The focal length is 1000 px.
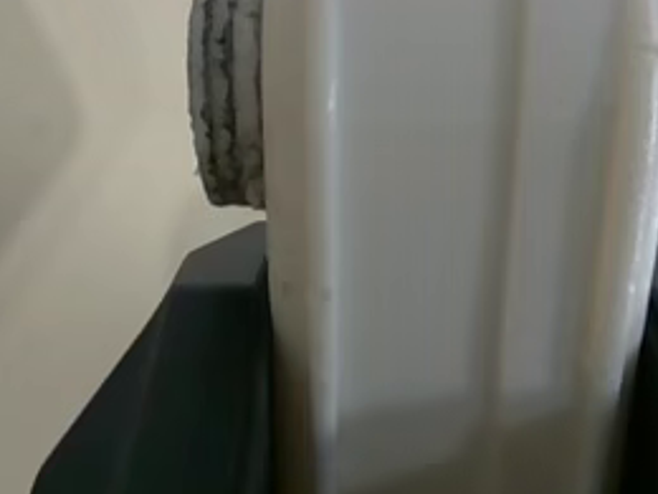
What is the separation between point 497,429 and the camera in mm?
70

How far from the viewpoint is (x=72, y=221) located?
0.835 feet

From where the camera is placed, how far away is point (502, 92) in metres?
0.065

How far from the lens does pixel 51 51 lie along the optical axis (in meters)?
0.276

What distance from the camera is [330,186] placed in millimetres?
66

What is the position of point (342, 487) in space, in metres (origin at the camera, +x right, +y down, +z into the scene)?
(0.001, 0.017, 0.073)

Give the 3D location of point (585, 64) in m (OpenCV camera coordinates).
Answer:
(0.017, -0.012, 0.065)

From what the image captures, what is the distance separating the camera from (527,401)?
2.73 inches

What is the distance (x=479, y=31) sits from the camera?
65 millimetres

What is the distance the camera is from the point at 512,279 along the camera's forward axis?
67 mm

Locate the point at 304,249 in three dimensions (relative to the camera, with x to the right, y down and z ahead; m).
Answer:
(-0.002, 0.000, 0.068)

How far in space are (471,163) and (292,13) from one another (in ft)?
0.051

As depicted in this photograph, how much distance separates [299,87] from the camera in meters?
0.066

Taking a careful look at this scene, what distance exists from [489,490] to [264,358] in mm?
19

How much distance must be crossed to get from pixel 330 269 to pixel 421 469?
16mm

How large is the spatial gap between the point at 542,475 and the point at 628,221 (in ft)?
0.063
